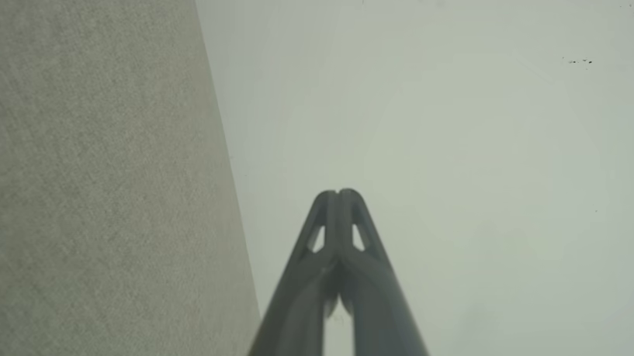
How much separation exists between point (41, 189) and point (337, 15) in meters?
0.455

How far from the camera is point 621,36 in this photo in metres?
0.507

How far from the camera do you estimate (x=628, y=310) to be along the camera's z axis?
30.45 inches

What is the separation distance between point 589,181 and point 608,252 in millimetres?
174

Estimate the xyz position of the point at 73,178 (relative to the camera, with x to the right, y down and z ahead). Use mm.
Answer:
(-121, 0, 199)

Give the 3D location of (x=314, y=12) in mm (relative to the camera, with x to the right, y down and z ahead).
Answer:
(-4, -235, 539)

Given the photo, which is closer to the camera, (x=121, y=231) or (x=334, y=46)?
(x=121, y=231)

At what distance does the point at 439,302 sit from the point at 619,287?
14.94 inches

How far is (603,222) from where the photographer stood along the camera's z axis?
67.9 centimetres

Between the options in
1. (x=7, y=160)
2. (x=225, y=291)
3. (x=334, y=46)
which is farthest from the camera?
(x=334, y=46)

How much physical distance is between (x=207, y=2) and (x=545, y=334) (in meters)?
0.939

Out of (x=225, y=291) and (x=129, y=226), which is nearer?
(x=129, y=226)

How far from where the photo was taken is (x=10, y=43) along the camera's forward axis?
0.164m

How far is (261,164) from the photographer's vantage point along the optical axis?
69.2cm

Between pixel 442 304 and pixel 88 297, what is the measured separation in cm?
76.3

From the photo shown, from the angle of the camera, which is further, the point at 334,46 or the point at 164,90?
the point at 334,46

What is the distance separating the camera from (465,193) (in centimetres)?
69.2

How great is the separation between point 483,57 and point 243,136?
405mm

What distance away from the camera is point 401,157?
664mm

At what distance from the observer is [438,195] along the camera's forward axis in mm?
701

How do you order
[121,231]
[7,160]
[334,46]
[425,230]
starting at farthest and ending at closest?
[425,230]
[334,46]
[121,231]
[7,160]

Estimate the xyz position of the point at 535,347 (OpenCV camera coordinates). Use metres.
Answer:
(0.501, 0.390, 0.835)

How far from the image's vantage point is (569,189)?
66.1cm
